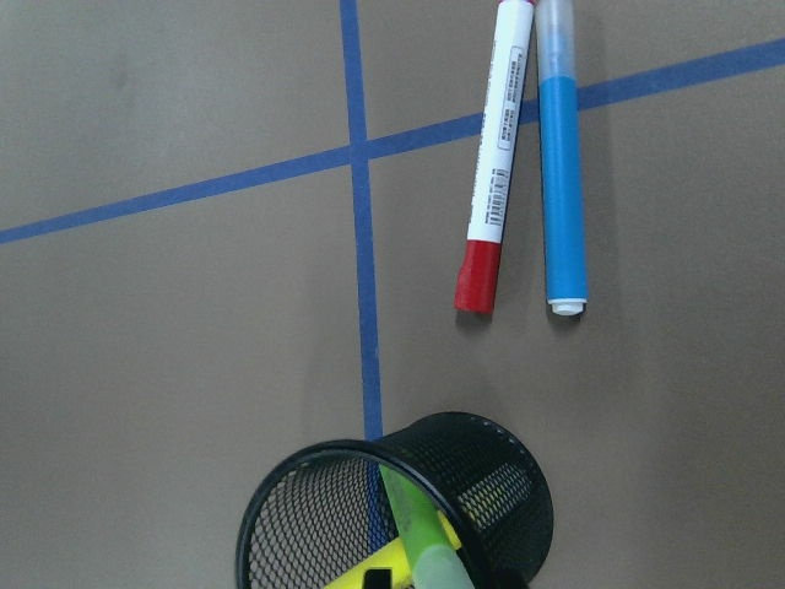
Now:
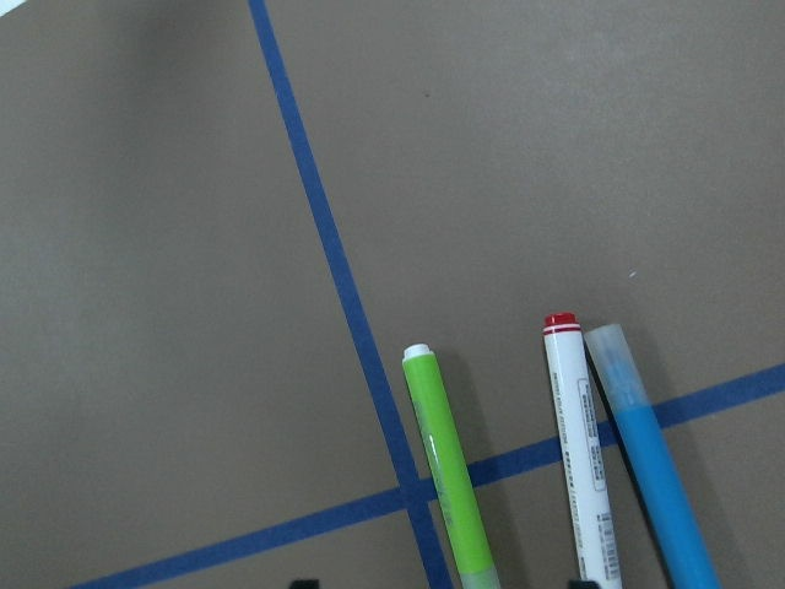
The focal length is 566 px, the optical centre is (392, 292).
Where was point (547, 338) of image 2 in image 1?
[500, 5]
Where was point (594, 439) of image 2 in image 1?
[511, 104]
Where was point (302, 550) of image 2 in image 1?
[266, 190]
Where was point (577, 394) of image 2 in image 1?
[508, 59]
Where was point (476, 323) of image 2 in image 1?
[447, 2]
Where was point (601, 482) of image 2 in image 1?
[507, 143]
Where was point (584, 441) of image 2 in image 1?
[501, 103]
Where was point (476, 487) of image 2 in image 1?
[410, 150]
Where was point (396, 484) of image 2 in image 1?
[348, 142]
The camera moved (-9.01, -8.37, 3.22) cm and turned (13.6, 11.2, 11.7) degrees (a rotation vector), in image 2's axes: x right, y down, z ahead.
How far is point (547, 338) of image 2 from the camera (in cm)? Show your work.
Same point in image 1: (500, 5)
Lens distortion: small
Without the rotation = (500, 5) rotated by (-13.6, -11.2, -11.7) degrees = (342, 156)
Parallax in x = 342 - 547 = -205 px
Pixels from centre = 342 - 392 = -50 px
Depth = (focal length * move right - pixels from centre * move ahead) / parallax = (566 * (-9.01) - (-50) * 3.22) / (-205) = (-5099.66 - (-161)) / (-205) = -4938.66 / (-205) = 24.1 cm
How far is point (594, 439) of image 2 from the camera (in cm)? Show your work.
Same point in image 1: (511, 104)
Lens distortion: small
Without the rotation = (511, 104) rotated by (-13.6, -11.2, -11.7) degrees = (371, 238)
Parallax in x = 371 - 594 = -223 px
Pixels from centre = 371 - 392 = -21 px
Depth = (focal length * move right - pixels from centre * move ahead) / parallax = (566 * (-9.01) - (-21) * 3.22) / (-223) = (-5099.66 - (-67.62)) / (-223) = -5032.04 / (-223) = 22.6 cm
